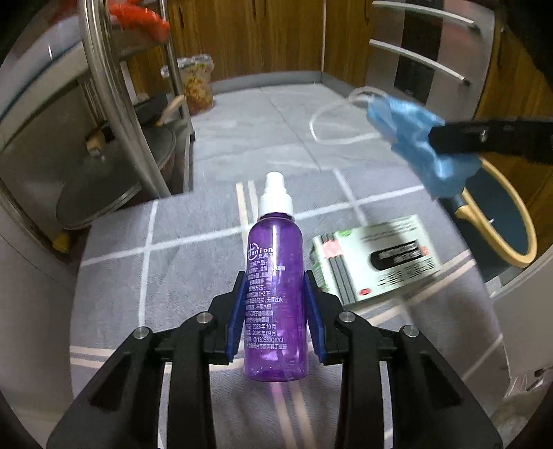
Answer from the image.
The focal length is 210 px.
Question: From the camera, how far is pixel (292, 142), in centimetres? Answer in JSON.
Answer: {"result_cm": 72.9}

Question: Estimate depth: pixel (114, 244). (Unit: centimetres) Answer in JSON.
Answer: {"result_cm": 21.4}

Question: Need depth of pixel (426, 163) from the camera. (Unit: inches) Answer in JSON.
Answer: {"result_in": 4.2}

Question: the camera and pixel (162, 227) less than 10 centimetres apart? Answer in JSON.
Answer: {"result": false}

